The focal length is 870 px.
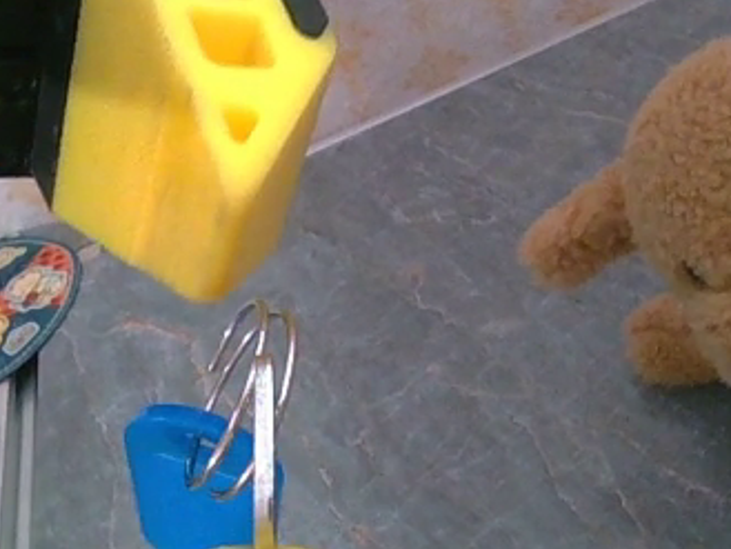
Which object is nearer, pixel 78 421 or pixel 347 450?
pixel 347 450

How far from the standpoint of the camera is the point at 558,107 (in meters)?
0.630

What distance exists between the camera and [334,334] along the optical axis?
1.773ft

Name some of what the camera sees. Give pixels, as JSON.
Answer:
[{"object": "tiny key", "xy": [183, 474]}, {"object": "wire keyring", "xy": [249, 385]}]

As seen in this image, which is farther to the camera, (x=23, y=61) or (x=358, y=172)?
(x=358, y=172)

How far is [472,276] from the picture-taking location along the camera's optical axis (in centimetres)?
53.9

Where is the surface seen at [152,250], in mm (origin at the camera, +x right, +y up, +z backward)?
(-28, 3, -111)

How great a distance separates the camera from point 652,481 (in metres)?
0.413

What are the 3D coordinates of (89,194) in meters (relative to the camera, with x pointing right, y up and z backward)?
(-0.043, 0.012, -0.131)

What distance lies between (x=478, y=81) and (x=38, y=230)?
400mm

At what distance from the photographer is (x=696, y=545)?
387 mm

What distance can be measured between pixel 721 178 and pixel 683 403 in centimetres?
20.0

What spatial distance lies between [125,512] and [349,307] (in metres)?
0.184

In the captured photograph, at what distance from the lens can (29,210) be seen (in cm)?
74.2

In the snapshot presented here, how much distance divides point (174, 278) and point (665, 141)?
218 mm

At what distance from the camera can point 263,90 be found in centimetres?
10.4

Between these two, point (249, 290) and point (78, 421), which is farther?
point (249, 290)

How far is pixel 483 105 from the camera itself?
2.165 feet
